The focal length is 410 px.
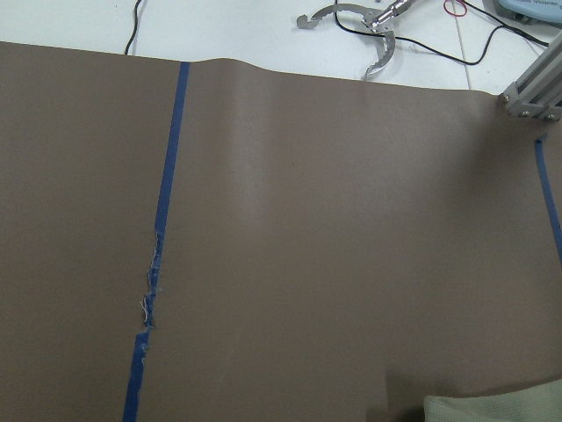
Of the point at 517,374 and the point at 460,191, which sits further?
the point at 460,191

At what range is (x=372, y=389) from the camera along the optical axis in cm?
33.6

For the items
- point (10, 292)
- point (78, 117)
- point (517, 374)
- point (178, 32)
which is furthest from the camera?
point (178, 32)

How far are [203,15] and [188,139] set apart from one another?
30.6 centimetres

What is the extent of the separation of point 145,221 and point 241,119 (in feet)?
0.474

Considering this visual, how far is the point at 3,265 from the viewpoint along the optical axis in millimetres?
338

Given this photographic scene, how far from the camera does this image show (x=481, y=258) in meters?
0.396

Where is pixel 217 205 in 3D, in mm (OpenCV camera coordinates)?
(-60, -8, 384)

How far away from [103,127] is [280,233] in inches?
8.02

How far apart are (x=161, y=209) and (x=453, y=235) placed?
282mm

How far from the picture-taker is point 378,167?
0.423m

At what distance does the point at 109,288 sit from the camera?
0.342 metres

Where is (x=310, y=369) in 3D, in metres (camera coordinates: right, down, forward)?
(0.024, 0.129, 0.336)

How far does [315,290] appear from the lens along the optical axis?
1.191 ft

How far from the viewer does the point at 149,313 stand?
0.338m

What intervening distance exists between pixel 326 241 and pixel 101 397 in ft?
0.736

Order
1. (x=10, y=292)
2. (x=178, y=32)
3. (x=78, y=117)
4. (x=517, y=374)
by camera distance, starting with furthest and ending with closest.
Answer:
(x=178, y=32), (x=78, y=117), (x=517, y=374), (x=10, y=292)

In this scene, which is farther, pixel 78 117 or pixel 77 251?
pixel 78 117

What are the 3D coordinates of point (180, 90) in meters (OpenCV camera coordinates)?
(-0.106, -0.130, 0.430)

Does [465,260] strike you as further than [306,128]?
No

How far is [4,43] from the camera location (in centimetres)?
42.6

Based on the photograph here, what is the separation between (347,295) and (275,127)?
18.5 centimetres

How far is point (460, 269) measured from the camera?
38.9cm
